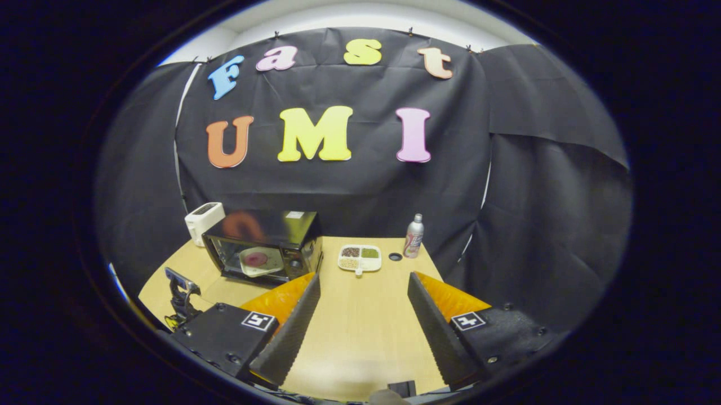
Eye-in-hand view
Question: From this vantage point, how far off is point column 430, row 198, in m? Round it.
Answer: I'd estimate 0.83 m.

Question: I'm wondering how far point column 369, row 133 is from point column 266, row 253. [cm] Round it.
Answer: Looks like 69 cm.

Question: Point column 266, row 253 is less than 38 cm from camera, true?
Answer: no

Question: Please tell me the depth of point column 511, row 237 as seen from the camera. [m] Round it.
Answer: Roughly 0.58 m.

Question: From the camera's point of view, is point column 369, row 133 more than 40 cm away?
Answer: yes

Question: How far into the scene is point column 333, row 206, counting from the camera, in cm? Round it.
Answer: 84 cm or so.

